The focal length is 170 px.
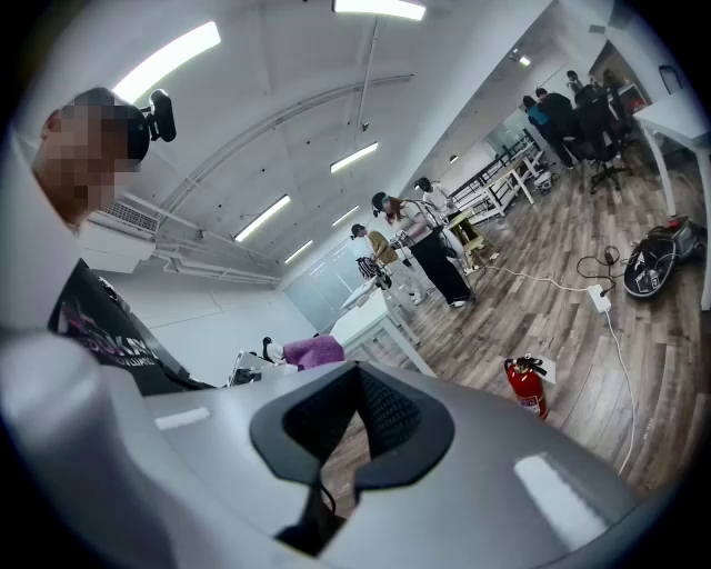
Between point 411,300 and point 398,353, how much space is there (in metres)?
1.253

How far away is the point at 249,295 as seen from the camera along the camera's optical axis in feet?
12.974

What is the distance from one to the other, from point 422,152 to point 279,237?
4.885 meters

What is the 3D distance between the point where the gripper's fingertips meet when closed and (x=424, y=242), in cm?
171.2

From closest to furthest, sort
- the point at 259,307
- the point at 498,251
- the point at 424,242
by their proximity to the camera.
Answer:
1. the point at 424,242
2. the point at 498,251
3. the point at 259,307

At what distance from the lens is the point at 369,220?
5.855m

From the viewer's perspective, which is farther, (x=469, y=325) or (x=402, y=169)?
(x=402, y=169)

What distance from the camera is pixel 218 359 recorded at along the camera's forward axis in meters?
1.836

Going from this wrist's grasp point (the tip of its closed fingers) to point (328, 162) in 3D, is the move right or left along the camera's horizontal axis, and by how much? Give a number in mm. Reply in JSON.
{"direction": "left", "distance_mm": 776}

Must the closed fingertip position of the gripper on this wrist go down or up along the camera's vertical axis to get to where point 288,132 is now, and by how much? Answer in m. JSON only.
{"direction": "up", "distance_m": 2.562}

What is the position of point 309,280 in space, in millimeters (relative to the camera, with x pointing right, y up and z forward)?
(-1738, -13, 5599)

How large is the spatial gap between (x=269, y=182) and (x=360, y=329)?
356.1 cm

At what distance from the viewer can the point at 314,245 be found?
5.592 meters

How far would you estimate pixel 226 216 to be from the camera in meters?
2.724

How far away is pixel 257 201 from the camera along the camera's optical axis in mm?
3123

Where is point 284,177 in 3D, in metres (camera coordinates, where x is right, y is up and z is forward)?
(-1.620, 2.223, 3.104)

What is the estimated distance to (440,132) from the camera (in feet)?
8.564

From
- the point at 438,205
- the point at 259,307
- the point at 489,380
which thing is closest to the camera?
the point at 489,380

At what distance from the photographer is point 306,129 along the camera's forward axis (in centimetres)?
233.3

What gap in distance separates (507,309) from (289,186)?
4431mm

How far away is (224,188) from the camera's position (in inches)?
87.01

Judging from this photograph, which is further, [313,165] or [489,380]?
[313,165]

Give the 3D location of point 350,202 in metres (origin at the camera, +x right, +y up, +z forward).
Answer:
(-0.343, 2.787, 5.699)

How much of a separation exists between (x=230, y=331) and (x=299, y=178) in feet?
11.726

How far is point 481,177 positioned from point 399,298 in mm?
3156

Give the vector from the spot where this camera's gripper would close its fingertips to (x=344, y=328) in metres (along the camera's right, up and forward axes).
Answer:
(-0.105, -0.305, 1.104)

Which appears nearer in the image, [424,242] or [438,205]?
[424,242]
